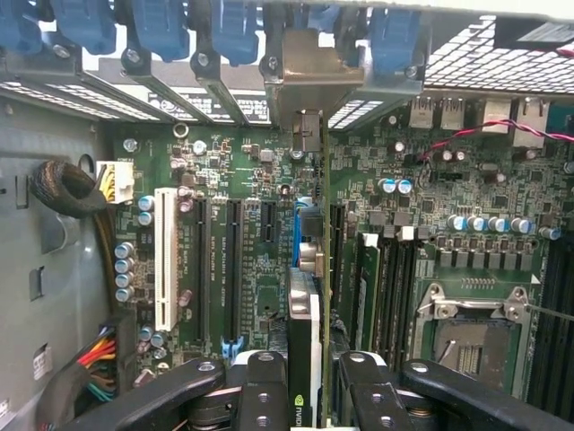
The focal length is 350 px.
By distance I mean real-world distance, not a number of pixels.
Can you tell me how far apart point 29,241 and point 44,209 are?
0.056 ft

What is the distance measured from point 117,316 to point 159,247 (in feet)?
0.17

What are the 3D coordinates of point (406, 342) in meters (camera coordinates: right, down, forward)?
(0.079, 0.080, 0.229)

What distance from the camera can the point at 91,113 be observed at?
17.9cm

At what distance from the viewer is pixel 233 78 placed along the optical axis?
0.357ft

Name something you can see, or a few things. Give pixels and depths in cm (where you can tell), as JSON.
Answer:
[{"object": "gpu", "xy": [303, 313]}, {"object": "motherboard", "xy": [247, 165], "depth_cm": 21.5}]

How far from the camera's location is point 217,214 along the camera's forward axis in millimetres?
219

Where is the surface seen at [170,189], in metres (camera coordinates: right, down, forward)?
(-0.068, -0.018, 0.208)

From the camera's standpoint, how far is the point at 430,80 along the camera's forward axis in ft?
0.55

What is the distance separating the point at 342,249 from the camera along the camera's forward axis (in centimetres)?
21.9

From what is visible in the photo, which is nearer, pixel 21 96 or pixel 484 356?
pixel 21 96

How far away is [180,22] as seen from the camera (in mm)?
91

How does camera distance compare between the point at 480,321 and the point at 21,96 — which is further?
the point at 480,321

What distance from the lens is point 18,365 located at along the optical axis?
5.98 inches

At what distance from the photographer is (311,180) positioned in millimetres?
217

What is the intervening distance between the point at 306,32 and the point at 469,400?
103 mm

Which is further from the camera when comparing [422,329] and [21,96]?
[422,329]

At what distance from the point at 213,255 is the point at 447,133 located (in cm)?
16.0
